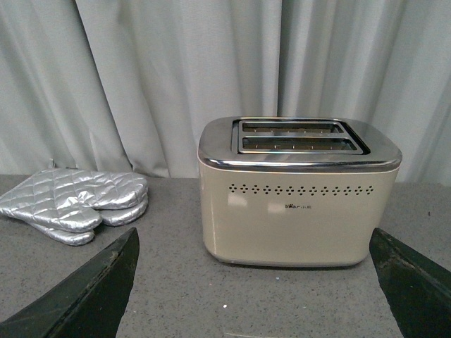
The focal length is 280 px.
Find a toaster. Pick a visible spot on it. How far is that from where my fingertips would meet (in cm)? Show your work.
Where the fingertips would meet: at (247, 235), depth ≈ 10.0 cm
Toaster: at (299, 193), depth ≈ 32.9 cm
Forward = object depth - fingertip depth = 32.9 - 10.0 = 22.9 cm
Right of the fingertips ≈ 7.9 cm
Down from the fingertips ≈ 0.3 cm
Distance = sqrt(forward^2 + right^2 + down^2) = sqrt(22.9^2 + 7.9^2 + 0.3^2) = 24.2 cm
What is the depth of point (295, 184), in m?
0.323
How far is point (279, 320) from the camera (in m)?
0.342
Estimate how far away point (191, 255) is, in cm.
43.1
